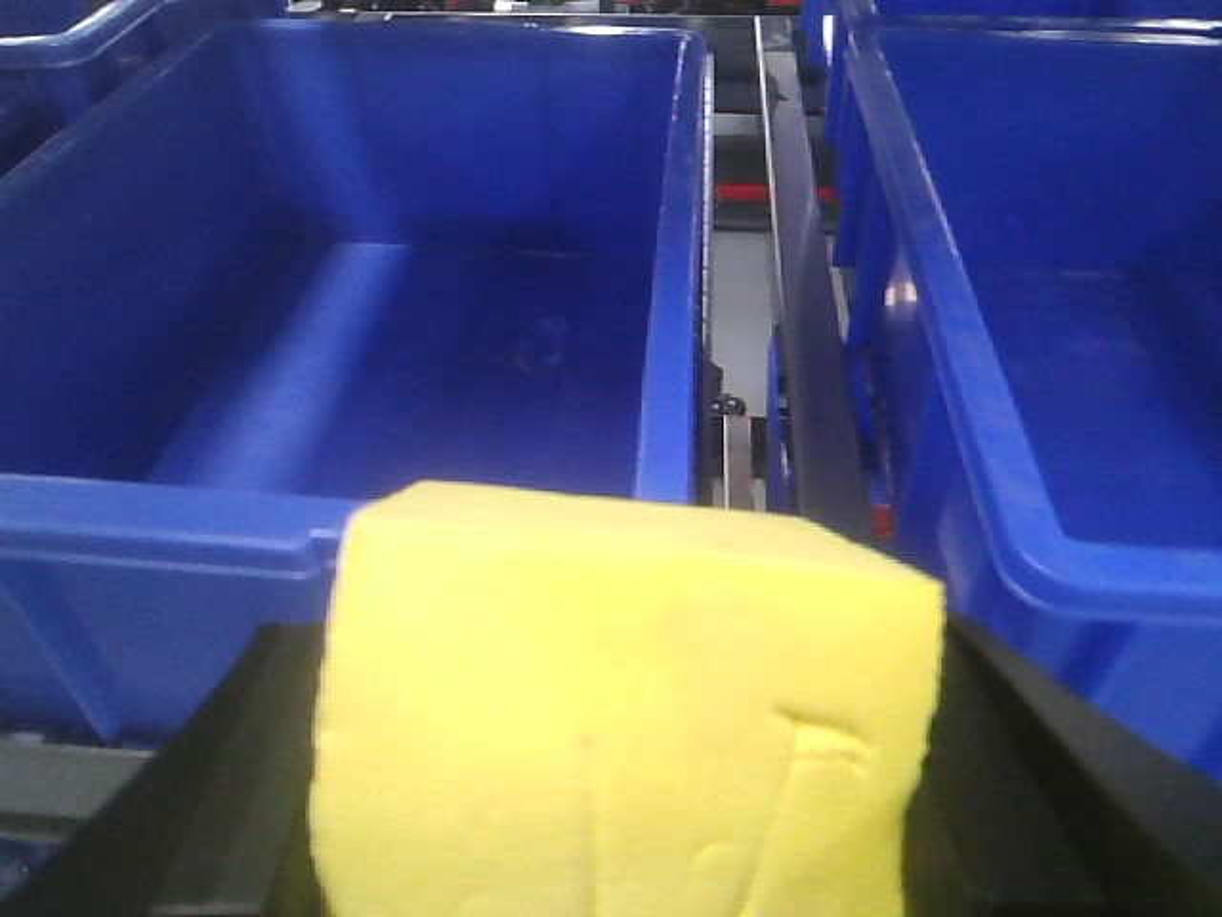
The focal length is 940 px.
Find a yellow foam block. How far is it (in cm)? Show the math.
Location: (621, 709)
Endpoints: (317, 694), (929, 734)
Size in the image = √((929 − 317)² + (734 − 694)²) = 613 px
Physical size ≈ 5.4 cm
Distance from the camera = focal length × physical size ÷ size in the image = 940 × 5.4 ÷ 613 = 8.3 cm
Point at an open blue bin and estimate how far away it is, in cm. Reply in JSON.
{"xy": [442, 325], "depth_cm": 66.6}
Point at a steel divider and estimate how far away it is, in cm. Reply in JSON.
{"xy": [812, 383], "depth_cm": 56.1}
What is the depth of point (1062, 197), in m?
0.668
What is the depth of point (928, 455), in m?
0.392
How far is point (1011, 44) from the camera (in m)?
0.612
